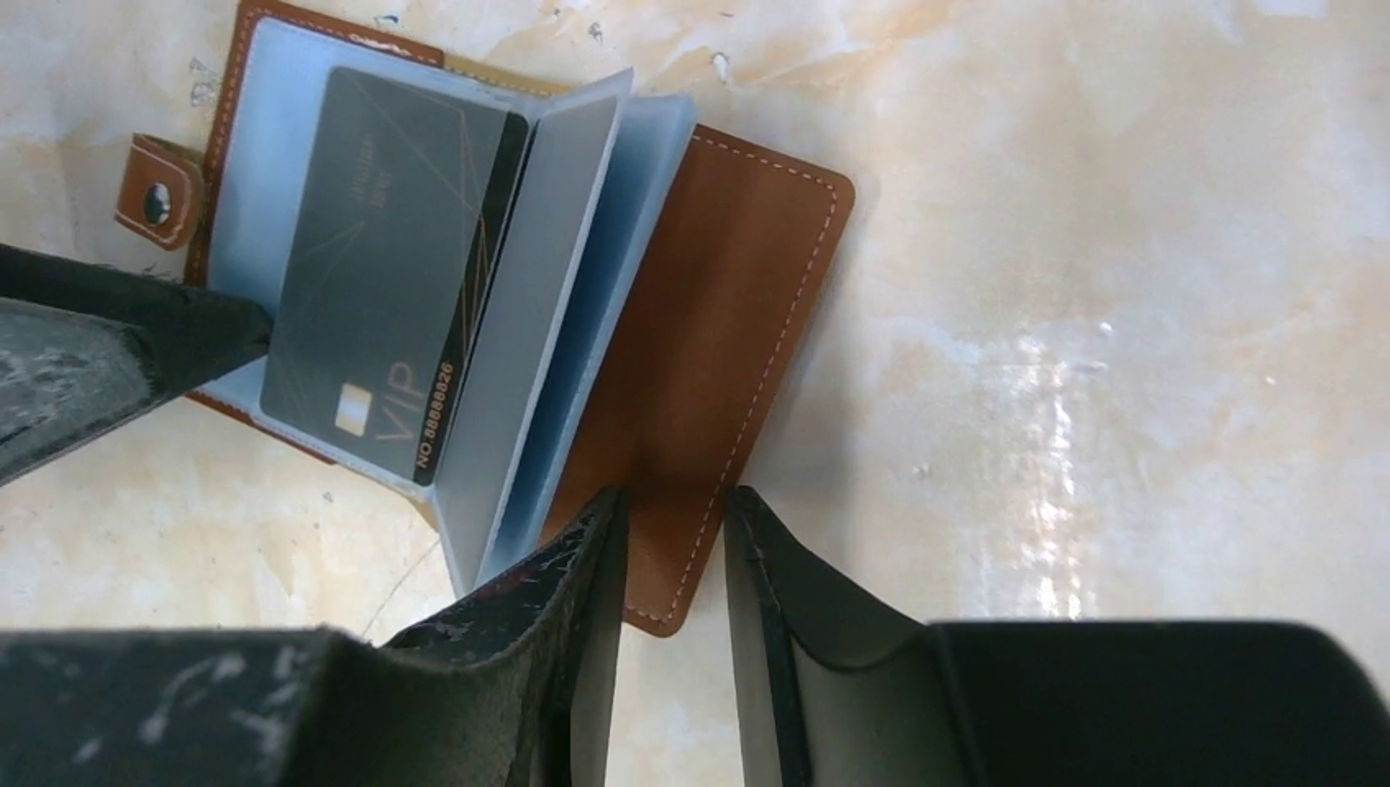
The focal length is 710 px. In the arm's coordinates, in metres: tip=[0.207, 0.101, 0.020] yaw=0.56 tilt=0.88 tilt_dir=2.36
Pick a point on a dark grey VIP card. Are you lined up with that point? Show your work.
Dark grey VIP card: at (417, 156)
Going straight down, the gripper lands at: (687, 490)
Error right in the image ≈ -0.058 m
Error up in the image ≈ 0.073 m
Image right, in the arm's axes = (cos(yaw), sin(yaw)) = (cos(0.56), sin(0.56)) = (0.847, 0.531)
Image up, in the arm's axes = (-sin(yaw), cos(yaw)) = (-0.531, 0.847)
Move = error right * image right + error up * image up = -0.058 * (0.847, 0.531) + 0.073 * (-0.531, 0.847) = (-0.088, 0.031) m
Goal = tip + move = (0.207, 0.101) + (-0.088, 0.031) = (0.119, 0.132) m
Length of the move = sqrt((-0.088)^2 + 0.031^2) = 0.093 m
Lined up (within 0.02 m)? 0.093 >= 0.02, so no
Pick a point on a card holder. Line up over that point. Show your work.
Card holder: at (640, 417)
Going straight down, the gripper lands at: (687, 490)
Error right in the image ≈ -0.010 m
Error up in the image ≈ 0.016 m
Image right, in the arm's axes = (cos(yaw), sin(yaw)) = (cos(0.56), sin(0.56)) = (0.847, 0.531)
Image up, in the arm's axes = (-sin(yaw), cos(yaw)) = (-0.531, 0.847)
Move = error right * image right + error up * image up = -0.010 * (0.847, 0.531) + 0.016 * (-0.531, 0.847) = (-0.017, 0.008) m
Goal = tip + move = (0.207, 0.101) + (-0.017, 0.008) = (0.190, 0.109) m
Length of the move = sqrt((-0.017)^2 + 0.008^2) = 0.019 m
Lined up before the move (within 0.02 m)? 0.019 < 0.02, so yes
